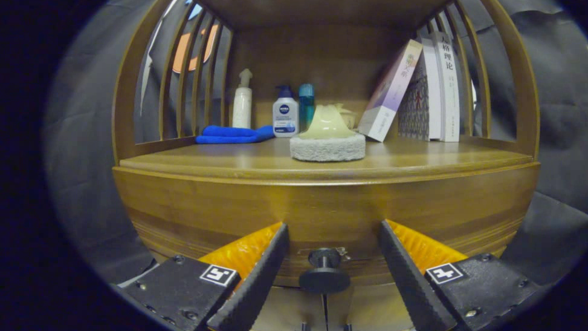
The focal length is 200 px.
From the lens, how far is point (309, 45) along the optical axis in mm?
414

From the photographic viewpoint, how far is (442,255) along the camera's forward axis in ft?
0.241

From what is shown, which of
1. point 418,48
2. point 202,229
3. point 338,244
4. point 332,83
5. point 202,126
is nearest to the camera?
point 338,244

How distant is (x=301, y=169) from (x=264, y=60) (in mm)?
445

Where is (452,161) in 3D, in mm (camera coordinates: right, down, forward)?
(137, 0, 129)

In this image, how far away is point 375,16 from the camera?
1.023 feet

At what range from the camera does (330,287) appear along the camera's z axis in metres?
0.106

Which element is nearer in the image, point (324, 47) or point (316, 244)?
point (316, 244)

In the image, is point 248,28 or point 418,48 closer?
point 418,48

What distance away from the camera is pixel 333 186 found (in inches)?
5.24

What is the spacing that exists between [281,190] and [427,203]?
11.4 centimetres

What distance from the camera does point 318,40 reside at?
1.335ft

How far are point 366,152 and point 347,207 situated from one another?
0.095 metres

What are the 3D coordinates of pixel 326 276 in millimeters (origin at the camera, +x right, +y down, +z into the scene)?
(16, 83, 105)

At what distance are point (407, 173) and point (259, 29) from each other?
1.848 feet

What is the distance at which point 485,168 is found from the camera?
0.365 feet

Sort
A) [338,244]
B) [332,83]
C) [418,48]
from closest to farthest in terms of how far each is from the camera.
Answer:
[338,244] → [418,48] → [332,83]

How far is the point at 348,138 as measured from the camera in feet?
0.542

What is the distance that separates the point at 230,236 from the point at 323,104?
403 millimetres

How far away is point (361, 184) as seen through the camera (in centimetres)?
12.9

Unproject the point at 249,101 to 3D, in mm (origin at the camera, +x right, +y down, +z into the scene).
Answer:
(-114, -173, 445)

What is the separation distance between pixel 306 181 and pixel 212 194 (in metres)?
0.081

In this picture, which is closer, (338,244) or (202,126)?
(338,244)
